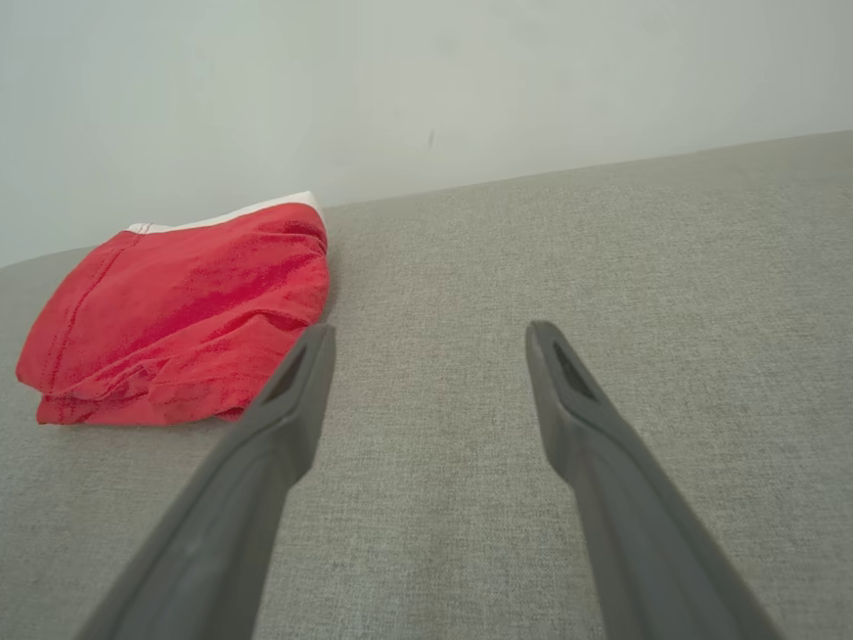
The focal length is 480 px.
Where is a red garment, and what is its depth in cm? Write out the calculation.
Position in the image: (178, 313)
Edge pixels: (22, 352), (326, 294)
Size in pixels = sqrt((326 - 22)**2 + (352 - 294)**2) = 309 px
Real size ~ 18.1 cm
Depth = focal length * real size / size in pixels = 480 * 18.1 / 309 = 28.1 cm
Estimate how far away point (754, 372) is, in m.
0.205
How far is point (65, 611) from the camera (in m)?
0.194
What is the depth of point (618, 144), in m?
0.540
